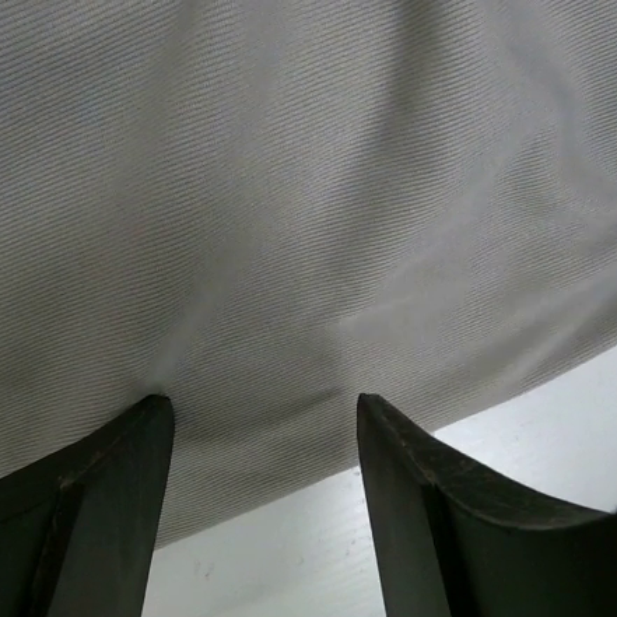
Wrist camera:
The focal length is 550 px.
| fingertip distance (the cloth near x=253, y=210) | 52mm |
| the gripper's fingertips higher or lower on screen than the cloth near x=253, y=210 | lower |
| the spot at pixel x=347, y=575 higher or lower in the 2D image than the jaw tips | lower |
